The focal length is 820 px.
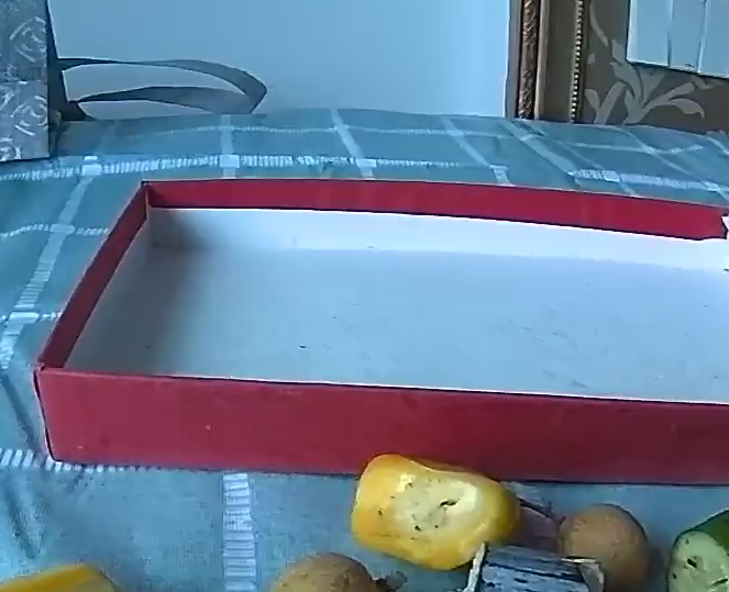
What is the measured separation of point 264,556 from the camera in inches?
8.45

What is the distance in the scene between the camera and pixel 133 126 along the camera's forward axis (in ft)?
2.077

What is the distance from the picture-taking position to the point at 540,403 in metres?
0.240

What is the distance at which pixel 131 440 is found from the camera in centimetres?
23.6

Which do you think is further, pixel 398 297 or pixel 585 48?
pixel 585 48

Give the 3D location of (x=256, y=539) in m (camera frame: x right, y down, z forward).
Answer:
(-0.029, 0.067, 0.220)

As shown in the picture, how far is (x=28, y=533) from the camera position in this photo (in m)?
0.209

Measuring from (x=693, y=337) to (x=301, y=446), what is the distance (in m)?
0.202

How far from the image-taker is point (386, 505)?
200 millimetres

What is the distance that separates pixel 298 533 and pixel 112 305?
137mm

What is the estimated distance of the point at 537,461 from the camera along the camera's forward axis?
0.249 metres

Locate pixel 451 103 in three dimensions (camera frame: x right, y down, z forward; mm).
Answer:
(95, -203, 852)

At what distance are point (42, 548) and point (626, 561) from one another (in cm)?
15.6

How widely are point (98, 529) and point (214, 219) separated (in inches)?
8.30

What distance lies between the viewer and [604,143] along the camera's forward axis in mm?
688

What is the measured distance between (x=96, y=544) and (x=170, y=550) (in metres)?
0.021

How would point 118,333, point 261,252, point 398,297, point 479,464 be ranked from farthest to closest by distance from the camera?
point 261,252, point 398,297, point 118,333, point 479,464

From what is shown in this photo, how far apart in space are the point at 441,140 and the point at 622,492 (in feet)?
1.392

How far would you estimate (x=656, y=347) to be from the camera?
0.341 m

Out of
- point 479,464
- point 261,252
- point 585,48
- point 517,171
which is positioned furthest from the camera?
point 585,48

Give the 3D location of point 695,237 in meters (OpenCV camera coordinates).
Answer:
(0.182, -0.037, 0.427)

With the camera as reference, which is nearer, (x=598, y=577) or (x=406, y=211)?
(x=598, y=577)

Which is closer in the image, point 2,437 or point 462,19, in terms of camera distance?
point 2,437
